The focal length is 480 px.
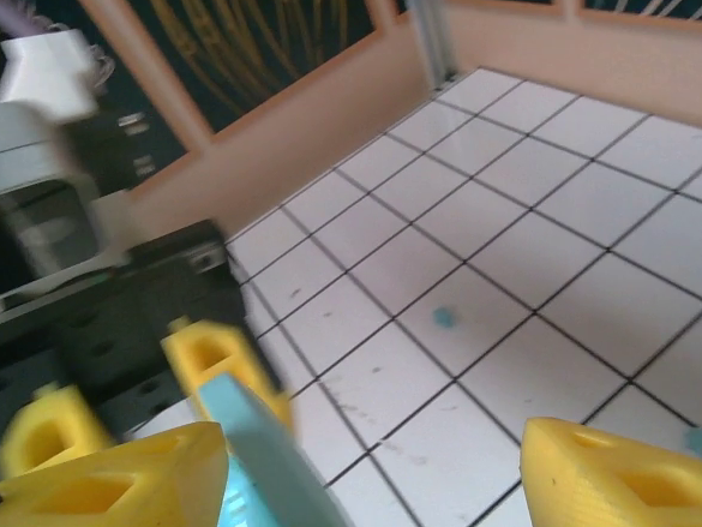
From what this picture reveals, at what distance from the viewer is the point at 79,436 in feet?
0.415

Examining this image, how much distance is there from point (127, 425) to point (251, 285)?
1.480ft

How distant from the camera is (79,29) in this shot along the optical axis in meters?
0.567

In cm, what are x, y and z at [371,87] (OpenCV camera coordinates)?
(3.5, -29.5, 79.4)

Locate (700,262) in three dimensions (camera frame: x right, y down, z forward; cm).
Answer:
(31.3, -0.1, 41.2)

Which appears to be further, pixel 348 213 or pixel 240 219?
pixel 240 219

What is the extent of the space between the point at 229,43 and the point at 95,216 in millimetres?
624

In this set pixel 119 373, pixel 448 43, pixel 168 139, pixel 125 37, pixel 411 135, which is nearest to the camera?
pixel 119 373

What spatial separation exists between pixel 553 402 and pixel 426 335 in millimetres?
134

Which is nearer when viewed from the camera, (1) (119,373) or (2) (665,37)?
(1) (119,373)

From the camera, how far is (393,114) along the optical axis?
839mm

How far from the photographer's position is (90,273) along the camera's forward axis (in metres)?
0.157

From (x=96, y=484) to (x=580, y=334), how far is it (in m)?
0.416

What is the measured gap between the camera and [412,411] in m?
0.421

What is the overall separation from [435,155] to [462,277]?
0.231 meters

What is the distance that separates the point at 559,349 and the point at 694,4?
368 millimetres

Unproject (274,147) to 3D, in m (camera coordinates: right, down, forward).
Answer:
(-0.120, -0.183, 0.752)

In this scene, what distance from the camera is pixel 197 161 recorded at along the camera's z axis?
704 millimetres

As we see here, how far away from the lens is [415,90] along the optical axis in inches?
33.21

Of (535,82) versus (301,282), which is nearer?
(301,282)

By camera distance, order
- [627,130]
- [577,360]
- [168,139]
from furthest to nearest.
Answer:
[168,139] > [627,130] > [577,360]

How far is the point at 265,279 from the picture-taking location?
0.617 metres

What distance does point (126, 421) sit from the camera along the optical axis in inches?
6.75
